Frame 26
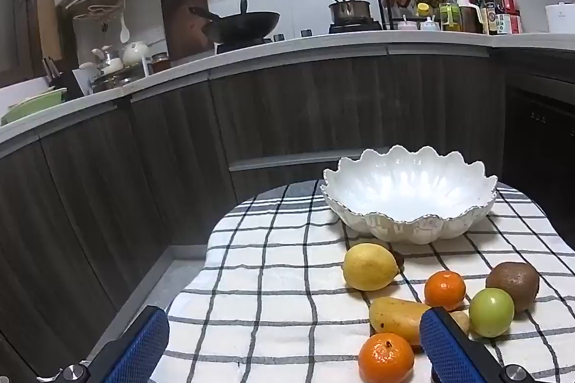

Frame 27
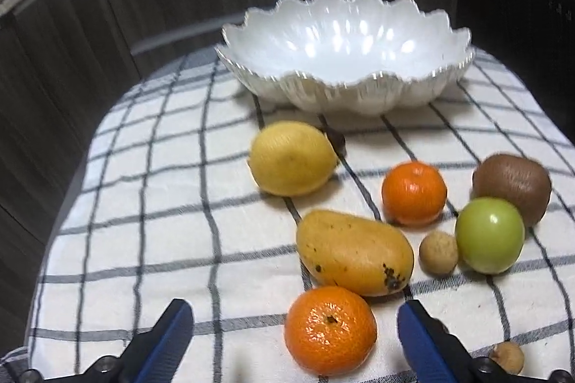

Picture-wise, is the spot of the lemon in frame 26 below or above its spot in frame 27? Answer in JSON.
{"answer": "below"}

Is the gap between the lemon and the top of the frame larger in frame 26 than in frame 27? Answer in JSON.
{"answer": "yes"}

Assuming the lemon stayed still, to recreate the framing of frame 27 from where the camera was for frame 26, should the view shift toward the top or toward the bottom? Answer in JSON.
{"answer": "toward the bottom"}

